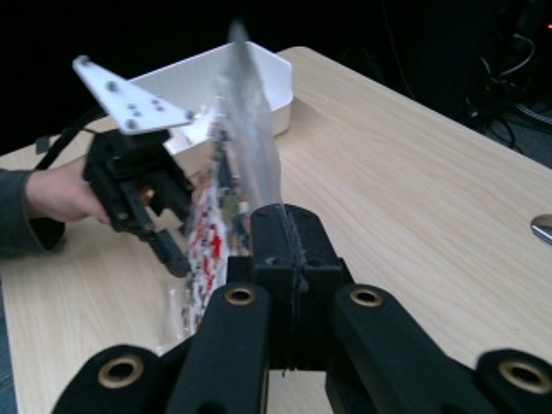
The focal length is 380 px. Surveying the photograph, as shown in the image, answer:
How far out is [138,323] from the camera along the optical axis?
0.348 metres

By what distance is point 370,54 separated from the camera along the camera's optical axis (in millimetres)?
1600

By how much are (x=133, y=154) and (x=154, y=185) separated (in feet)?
0.119

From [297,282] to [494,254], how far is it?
36.8 centimetres

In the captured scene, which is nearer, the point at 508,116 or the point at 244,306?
the point at 244,306

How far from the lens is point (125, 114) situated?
272 millimetres

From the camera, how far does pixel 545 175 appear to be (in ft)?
1.504

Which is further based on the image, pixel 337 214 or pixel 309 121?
pixel 309 121

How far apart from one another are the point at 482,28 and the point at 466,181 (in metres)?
1.066

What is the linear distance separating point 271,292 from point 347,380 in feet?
0.070

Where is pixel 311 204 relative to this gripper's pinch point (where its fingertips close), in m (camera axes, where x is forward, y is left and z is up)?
(0.325, -0.041, 0.009)

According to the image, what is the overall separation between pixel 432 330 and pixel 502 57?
5.134ft

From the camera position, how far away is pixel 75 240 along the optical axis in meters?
0.428

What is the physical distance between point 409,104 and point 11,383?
645mm

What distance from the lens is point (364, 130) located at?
0.536 m

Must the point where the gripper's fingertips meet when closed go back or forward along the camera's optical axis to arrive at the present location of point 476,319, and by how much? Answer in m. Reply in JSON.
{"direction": "forward", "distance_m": 0.220}

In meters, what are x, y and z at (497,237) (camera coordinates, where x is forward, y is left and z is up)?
(0.396, -0.221, -0.030)

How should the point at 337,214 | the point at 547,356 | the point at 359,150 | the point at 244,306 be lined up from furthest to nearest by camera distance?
the point at 359,150
the point at 337,214
the point at 547,356
the point at 244,306

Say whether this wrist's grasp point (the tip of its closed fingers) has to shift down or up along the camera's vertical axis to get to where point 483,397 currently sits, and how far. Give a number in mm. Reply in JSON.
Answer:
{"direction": "down", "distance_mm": 18}

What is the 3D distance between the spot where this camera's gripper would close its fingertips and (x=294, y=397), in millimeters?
233

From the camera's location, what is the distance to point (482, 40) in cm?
128.1

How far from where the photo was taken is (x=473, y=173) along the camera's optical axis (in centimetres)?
46.4

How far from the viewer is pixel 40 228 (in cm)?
40.0

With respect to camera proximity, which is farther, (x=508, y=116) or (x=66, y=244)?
(x=508, y=116)

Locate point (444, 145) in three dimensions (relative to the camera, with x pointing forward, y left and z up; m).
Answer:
(0.503, -0.215, 0.079)

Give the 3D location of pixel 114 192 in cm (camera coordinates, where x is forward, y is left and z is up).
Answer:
(29.8, 13.3, 1.2)

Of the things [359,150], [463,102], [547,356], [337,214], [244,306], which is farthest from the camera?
[463,102]
